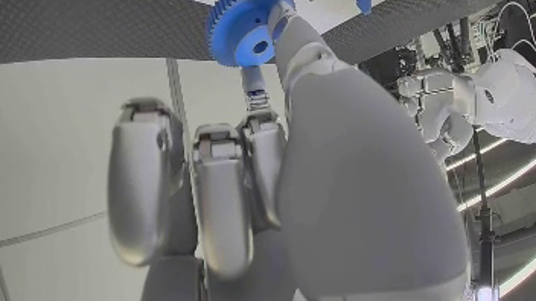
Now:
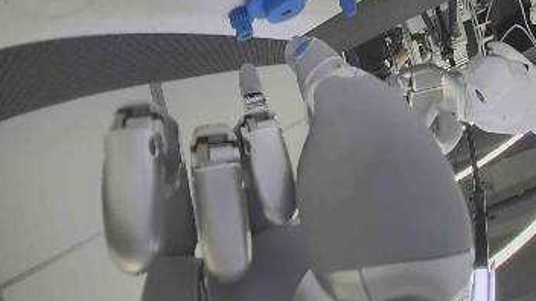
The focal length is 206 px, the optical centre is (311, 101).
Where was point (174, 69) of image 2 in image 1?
[207, 46]
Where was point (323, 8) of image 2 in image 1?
[344, 7]
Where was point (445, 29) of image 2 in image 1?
[457, 49]
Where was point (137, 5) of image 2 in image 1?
out of view
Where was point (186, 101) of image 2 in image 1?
[203, 98]
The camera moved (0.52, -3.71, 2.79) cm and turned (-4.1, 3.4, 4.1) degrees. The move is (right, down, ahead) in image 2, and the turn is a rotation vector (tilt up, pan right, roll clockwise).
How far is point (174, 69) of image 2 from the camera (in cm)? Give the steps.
Match in image 1: (207, 46)
Lens distortion: too large to triangulate
Depth by eye: about 22.6 cm
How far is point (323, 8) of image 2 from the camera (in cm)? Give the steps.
Match in image 1: (344, 7)
Lens distortion: too large to triangulate
Depth by eye: about 25.3 cm
